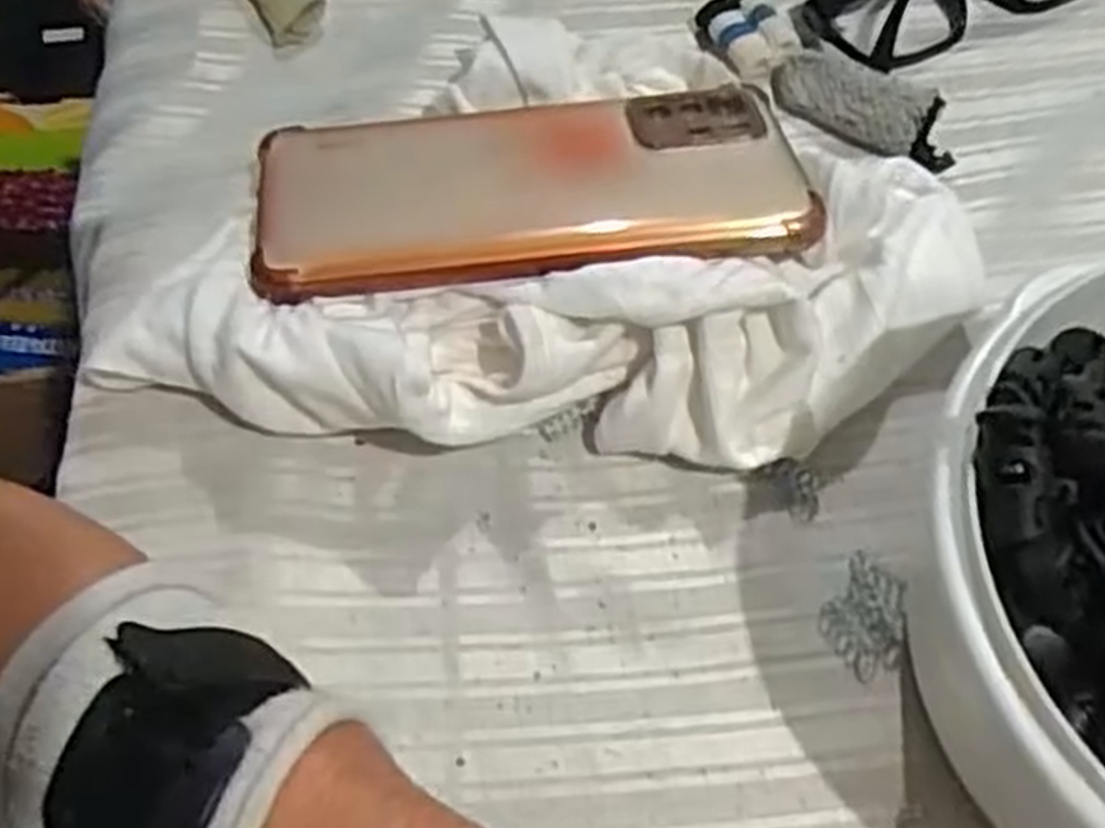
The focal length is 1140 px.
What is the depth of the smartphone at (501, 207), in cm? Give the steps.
Opposite edges: (255, 221), (802, 167)
Physical span parallel to the image plane ~ 16.3 cm
Apparent span = sqrt((802 - 255)**2 + (221 - 167)**2) = 550 px
Distance from the camera = focal length * physical span / apparent span = 1140 * 16.3 / 550 = 33.8 cm
